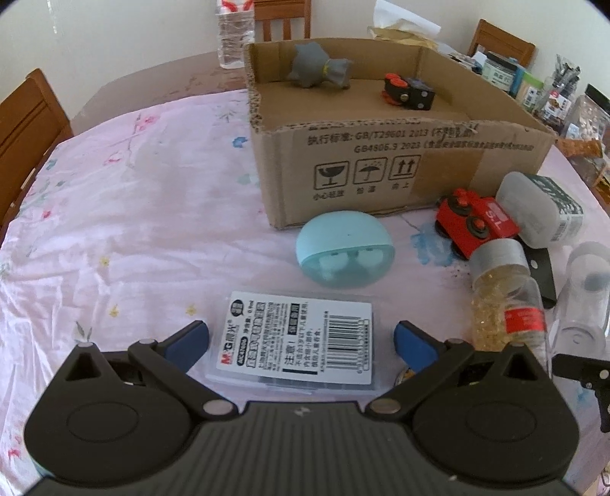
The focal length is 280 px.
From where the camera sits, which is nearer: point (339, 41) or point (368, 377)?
point (368, 377)

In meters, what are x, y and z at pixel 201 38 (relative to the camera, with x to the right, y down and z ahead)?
(-0.425, -0.920, 0.880)

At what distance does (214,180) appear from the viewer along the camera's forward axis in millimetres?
219

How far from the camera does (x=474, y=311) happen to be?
0.142 m

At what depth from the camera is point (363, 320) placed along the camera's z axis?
142 mm

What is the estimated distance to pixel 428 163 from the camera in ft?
0.534

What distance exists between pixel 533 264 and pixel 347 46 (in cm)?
32.6

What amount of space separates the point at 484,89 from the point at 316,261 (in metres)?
0.277

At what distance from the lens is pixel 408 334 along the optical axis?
0.120m

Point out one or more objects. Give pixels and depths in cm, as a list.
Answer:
- grey toy animal [318, 71]: 27.6 cm
- pink floral tablecloth [134, 214]: 19.5 cm
- open cardboard box [381, 168]: 16.0 cm
- labelled flat pack [299, 338]: 14.0 cm
- light blue earbud case [345, 248]: 15.7 cm

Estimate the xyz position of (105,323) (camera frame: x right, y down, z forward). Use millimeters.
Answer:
(-125, 42, 145)

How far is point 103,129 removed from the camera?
0.285 metres

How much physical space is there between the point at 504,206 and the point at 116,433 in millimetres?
261

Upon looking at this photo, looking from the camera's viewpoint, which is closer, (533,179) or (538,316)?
(538,316)

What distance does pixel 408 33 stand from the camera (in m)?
0.394

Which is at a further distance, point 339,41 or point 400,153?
point 339,41

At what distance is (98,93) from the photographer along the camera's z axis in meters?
0.414

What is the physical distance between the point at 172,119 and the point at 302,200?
8.99 inches
